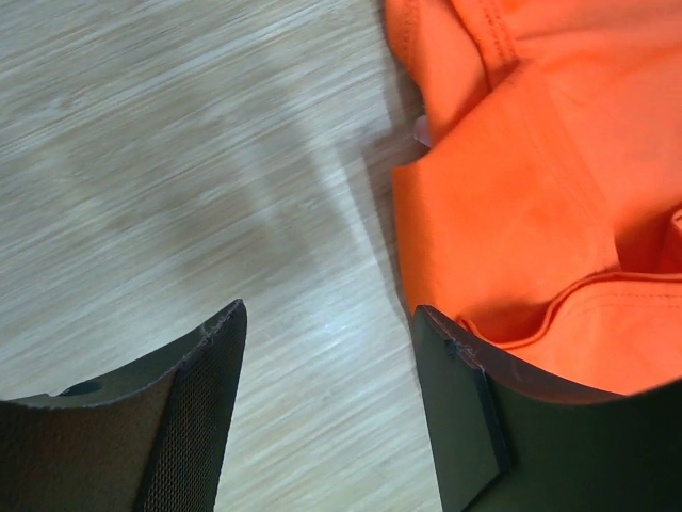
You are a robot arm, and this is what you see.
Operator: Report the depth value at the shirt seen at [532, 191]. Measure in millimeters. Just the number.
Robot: 184
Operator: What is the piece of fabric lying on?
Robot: The fabric is lying on a pale, wood-look surface.
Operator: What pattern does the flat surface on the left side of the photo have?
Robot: Streaky wood grain
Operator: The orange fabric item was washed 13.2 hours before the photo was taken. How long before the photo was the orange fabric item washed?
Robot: 13.2 hours
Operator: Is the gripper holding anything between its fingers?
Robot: No, the gripper's fingers are open with nothing held between them.
